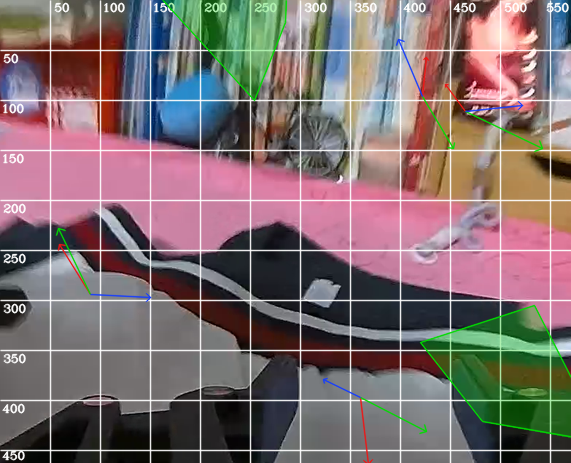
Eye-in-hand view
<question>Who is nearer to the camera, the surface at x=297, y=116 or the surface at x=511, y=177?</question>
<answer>surface at x=511, y=177</answer>
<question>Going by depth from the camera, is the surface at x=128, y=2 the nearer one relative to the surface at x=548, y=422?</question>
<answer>nope</answer>
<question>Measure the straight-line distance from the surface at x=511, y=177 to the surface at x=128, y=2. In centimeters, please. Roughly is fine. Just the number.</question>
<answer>47</answer>
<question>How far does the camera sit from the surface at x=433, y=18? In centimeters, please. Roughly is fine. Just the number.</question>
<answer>49</answer>
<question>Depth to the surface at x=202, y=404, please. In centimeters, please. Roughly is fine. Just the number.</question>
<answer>9</answer>
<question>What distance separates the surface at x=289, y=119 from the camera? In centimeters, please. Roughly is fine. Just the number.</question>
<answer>59</answer>
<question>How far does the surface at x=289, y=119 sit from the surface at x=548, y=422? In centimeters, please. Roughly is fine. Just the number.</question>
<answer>54</answer>
